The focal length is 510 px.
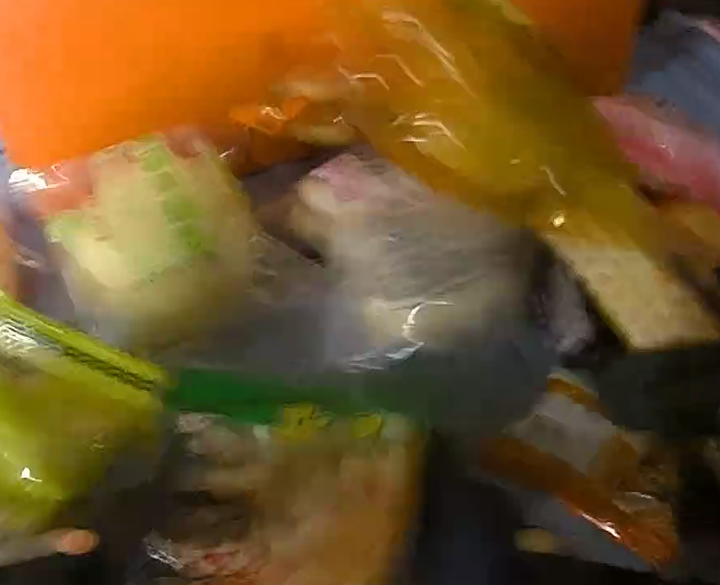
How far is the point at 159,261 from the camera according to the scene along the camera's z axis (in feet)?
0.41

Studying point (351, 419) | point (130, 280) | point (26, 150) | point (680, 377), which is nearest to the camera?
point (680, 377)

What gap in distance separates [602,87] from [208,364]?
27.2 centimetres

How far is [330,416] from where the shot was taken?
10.4cm

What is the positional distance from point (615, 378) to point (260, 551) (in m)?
0.08

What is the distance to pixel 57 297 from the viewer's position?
0.501 feet

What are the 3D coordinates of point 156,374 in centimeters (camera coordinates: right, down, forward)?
(-4.9, 2.0, 11.3)

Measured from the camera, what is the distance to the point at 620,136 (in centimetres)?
14.9

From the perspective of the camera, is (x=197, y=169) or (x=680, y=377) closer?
(x=680, y=377)

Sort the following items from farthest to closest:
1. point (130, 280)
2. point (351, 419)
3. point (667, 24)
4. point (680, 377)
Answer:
point (667, 24), point (130, 280), point (351, 419), point (680, 377)

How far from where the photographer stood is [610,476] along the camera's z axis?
10.3 cm

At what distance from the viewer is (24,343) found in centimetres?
10.7

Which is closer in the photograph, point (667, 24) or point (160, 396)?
point (160, 396)

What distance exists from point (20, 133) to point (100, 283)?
76 millimetres

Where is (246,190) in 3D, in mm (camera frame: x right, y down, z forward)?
(-43, -40, 187)

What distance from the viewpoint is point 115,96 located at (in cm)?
15.2

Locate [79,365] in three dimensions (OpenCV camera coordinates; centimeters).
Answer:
(-6.9, 1.7, 10.9)

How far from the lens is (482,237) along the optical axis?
0.12m

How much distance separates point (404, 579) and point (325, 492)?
0.075ft

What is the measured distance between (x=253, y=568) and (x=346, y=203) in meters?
0.10

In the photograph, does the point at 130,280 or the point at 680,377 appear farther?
the point at 130,280

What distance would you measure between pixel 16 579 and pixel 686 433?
0.12 metres

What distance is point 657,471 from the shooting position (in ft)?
0.32
